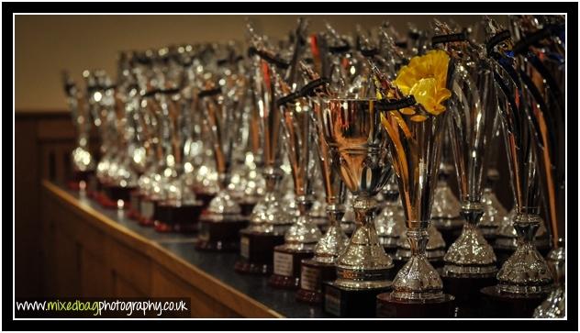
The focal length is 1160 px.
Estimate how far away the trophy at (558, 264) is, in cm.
159.7
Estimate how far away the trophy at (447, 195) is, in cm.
258.1
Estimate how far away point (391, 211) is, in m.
2.371
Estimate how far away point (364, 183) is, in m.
1.937
